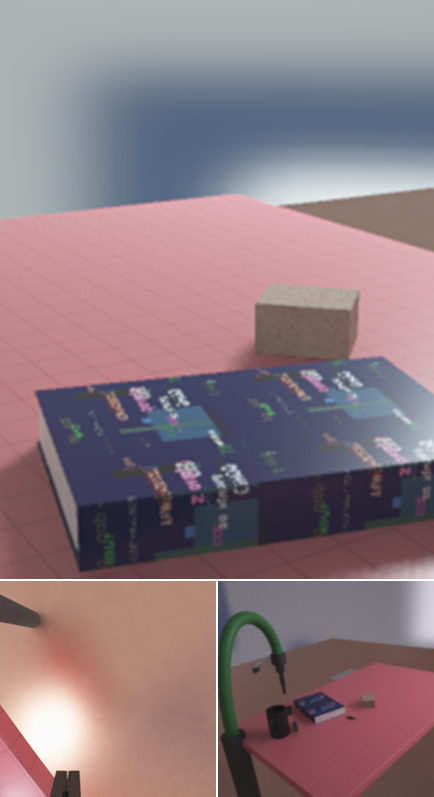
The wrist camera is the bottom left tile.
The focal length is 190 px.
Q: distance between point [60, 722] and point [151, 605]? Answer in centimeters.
About 84 centimetres.
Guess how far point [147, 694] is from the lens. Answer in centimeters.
About 114 centimetres.
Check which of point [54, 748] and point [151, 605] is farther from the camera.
Point [54, 748].
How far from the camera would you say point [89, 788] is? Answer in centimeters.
About 128 centimetres.
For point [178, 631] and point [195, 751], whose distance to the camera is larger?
Point [195, 751].
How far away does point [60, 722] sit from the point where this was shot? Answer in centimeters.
About 114 centimetres.
